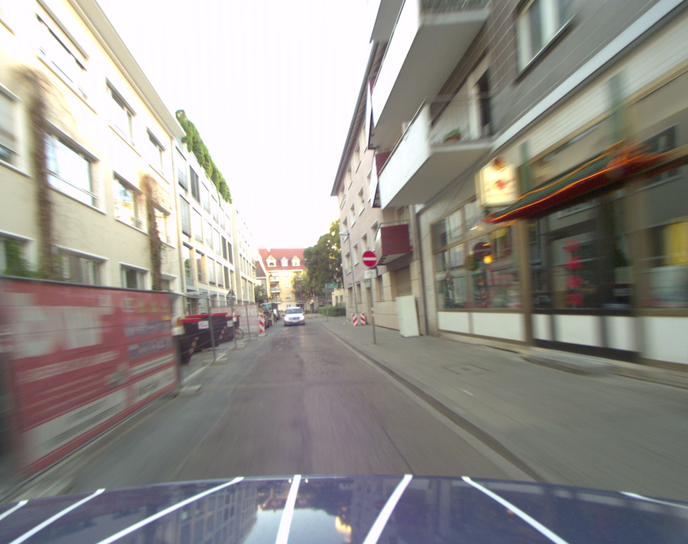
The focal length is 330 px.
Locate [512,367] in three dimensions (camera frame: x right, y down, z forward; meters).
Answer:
(3.24, 1.91, 6.77)

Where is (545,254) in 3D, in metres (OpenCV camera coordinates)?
(3.55, -0.26, 6.56)

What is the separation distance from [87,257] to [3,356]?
10255 mm

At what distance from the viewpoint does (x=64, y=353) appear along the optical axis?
117 inches

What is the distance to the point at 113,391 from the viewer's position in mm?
3656

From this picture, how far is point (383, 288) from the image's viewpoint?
1774cm

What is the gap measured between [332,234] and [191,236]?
87.2 ft

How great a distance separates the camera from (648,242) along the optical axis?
5.02 meters

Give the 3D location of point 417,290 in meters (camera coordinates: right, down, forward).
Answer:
(2.53, 0.70, 12.26)

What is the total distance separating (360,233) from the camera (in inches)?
850

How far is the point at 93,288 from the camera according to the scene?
37.8 feet

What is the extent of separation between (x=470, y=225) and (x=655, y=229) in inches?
187

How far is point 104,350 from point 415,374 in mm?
5561

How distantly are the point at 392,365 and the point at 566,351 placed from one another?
3.35m

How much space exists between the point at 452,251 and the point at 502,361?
3.65 metres

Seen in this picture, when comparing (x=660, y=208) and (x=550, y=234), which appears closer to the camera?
(x=660, y=208)

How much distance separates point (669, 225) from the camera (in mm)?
4962

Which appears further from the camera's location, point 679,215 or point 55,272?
point 55,272

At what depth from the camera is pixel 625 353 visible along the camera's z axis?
5100 mm

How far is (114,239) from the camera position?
12432 millimetres

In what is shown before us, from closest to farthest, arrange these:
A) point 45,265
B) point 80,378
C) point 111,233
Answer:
point 80,378 < point 45,265 < point 111,233

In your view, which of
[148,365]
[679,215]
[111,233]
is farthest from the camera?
[111,233]

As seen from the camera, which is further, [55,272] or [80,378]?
[55,272]
